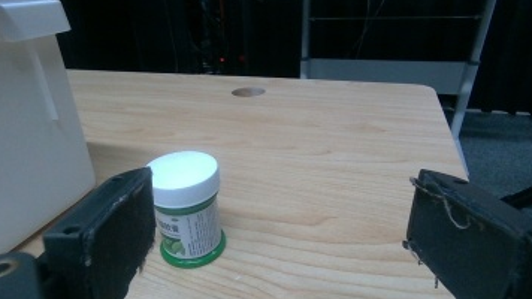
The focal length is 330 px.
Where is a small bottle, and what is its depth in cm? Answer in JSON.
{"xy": [187, 181], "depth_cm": 16.3}
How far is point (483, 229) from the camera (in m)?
0.07
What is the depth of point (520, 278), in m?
0.06
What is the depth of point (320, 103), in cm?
41.9
